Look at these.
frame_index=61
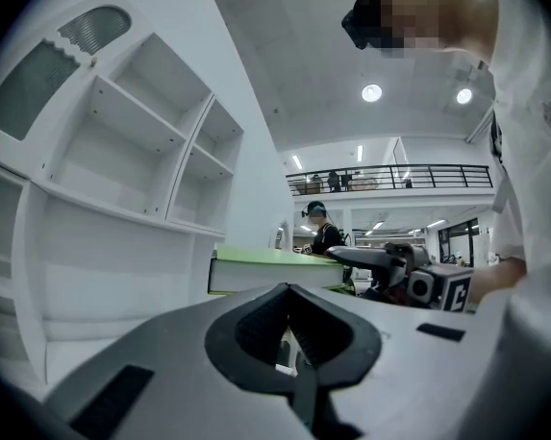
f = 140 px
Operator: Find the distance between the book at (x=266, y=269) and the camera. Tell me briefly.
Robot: 0.4 ft or so.
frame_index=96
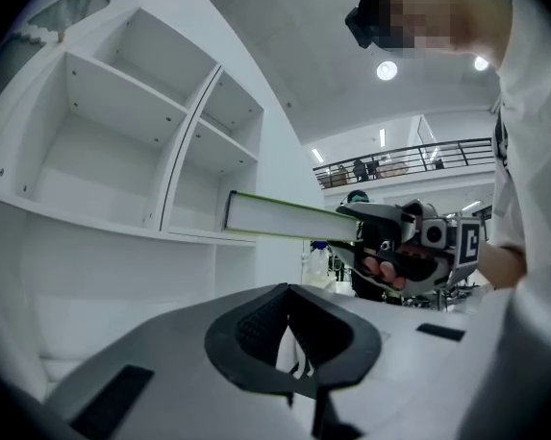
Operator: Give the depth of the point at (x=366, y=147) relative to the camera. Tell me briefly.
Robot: Somewhere near 14.8 ft.
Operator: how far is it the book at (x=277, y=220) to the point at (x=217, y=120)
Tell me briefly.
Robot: It's about 2.6 ft.
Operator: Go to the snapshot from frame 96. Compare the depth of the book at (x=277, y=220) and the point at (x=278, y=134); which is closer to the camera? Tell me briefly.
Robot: The book at (x=277, y=220) sits closer.
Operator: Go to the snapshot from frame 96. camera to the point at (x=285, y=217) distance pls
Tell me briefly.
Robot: Maybe 0.4 ft.
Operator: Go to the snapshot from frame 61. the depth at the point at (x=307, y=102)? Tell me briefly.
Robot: It's about 12.8 ft away.
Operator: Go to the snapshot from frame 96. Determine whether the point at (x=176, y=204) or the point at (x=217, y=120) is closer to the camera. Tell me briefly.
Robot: Going with the point at (x=176, y=204).
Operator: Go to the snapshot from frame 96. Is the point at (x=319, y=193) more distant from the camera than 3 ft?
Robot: yes
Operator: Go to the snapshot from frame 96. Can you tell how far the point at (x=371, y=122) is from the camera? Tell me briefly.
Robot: It's 12.3 ft away.
